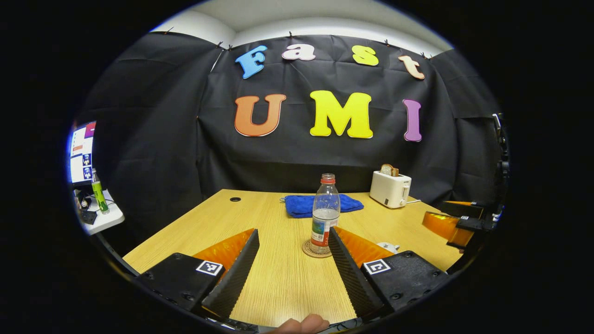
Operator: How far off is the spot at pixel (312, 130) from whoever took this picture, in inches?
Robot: Maybe 28.8 inches.
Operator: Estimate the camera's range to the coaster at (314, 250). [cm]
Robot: 29.8 centimetres.
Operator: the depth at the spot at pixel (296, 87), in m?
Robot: 0.715 metres.
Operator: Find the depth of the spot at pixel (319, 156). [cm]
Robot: 74.1 centimetres.
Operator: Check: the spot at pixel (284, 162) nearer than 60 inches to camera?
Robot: yes
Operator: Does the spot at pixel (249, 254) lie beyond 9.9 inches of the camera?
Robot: no
